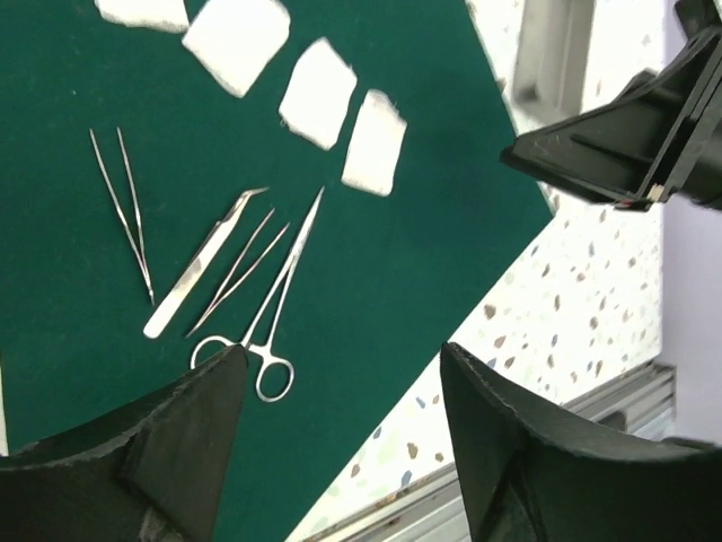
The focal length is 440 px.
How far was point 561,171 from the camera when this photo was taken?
10.78 inches

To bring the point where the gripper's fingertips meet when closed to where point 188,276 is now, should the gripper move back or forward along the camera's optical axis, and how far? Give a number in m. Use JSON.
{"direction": "forward", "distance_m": 0.123}

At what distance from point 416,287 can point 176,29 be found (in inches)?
10.18

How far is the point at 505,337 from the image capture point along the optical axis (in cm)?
47.6

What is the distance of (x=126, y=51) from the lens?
0.25m

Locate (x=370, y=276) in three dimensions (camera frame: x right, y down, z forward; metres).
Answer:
(0.002, 0.001, 0.359)

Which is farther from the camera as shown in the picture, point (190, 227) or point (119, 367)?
point (190, 227)

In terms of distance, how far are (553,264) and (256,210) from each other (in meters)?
0.38

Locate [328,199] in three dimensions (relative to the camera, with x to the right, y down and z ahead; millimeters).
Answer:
(-30, -57, 332)

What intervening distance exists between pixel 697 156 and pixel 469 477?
252 mm

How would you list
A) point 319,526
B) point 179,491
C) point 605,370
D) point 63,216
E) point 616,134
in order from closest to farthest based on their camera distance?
point 179,491, point 63,216, point 616,134, point 319,526, point 605,370

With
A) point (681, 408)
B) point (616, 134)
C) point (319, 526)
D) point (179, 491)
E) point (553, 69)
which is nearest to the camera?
point (179, 491)

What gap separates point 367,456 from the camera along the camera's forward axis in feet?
1.21

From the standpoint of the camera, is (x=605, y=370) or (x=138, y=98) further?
(x=605, y=370)

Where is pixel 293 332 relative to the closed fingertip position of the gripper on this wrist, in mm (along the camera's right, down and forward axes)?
(-46, 18, 172)

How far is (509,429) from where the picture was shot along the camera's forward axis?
0.08 meters

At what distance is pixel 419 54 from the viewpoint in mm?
378

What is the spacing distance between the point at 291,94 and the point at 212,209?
0.10m

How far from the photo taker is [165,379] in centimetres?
26.8

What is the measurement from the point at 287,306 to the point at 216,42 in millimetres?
178

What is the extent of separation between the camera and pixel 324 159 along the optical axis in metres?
0.33

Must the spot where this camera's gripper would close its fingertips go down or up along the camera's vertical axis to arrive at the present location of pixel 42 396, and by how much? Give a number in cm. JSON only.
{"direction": "down", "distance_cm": 4.1}

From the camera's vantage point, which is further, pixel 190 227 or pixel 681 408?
pixel 681 408

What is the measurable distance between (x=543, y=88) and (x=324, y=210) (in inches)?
12.63

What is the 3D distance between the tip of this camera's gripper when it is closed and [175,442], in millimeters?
66

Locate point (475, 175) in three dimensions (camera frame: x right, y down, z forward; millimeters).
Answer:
(105, -97, 429)

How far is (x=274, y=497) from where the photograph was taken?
31.6cm
